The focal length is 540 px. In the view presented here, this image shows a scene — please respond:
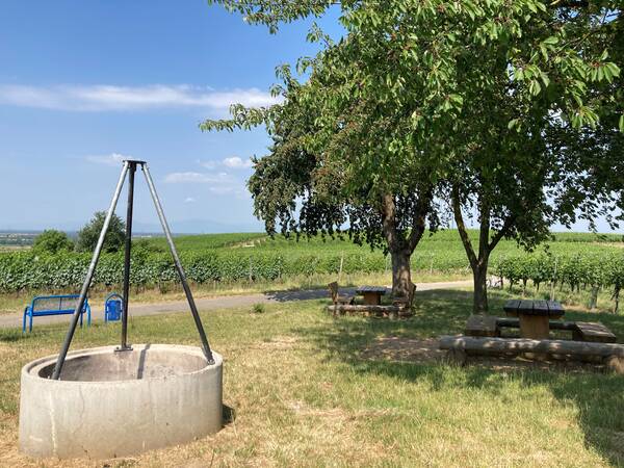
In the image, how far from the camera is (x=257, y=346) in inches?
400

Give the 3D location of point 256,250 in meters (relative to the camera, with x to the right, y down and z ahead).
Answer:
(-5.11, 1.48, 50.03)

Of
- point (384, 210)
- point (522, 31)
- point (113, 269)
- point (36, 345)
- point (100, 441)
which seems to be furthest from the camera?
point (113, 269)

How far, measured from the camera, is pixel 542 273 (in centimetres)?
2705

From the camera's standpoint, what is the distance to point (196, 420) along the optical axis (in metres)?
5.07

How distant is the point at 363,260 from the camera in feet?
119

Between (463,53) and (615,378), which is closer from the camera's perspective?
(463,53)

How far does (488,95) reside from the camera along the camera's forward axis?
6738 mm

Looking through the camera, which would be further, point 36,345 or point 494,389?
point 36,345

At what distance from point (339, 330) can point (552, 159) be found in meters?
5.71

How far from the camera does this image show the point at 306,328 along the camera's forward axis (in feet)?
41.9

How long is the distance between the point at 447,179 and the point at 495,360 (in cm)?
698

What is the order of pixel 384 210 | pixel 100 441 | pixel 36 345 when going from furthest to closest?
1. pixel 384 210
2. pixel 36 345
3. pixel 100 441

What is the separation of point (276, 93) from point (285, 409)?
5.06m

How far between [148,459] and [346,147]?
4.77m

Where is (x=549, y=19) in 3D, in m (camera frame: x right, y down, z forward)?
(3.06, -2.77, 7.02)

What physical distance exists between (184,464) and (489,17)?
463 cm

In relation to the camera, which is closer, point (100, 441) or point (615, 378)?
point (100, 441)

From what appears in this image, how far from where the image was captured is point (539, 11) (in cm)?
611

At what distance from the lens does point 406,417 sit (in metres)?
5.63

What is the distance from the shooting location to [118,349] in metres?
6.29

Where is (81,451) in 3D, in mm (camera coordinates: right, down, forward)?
(-1952, 1846, 4617)

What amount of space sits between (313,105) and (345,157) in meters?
1.14
